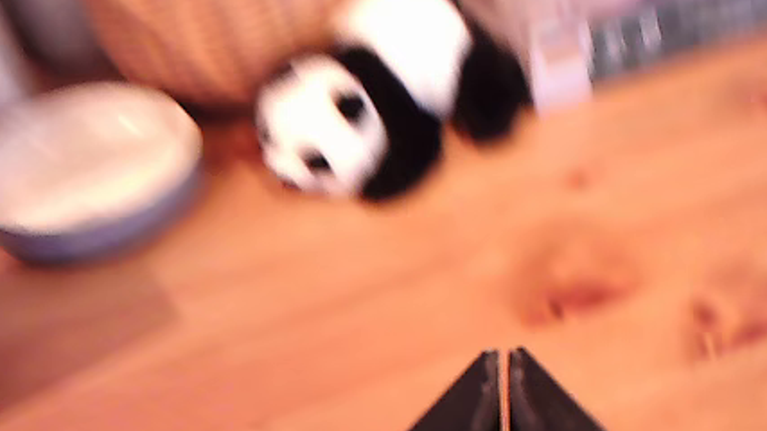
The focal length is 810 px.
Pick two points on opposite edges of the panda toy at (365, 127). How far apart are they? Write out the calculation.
Actual size: about 14.4 cm
Endpoints: (305, 191), (468, 19)
Size in the image = sqrt((468 - 305)^2 + (191 - 19)^2) = 237 px
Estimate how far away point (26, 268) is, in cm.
43.6
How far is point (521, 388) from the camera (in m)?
0.114
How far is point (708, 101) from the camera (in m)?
0.506
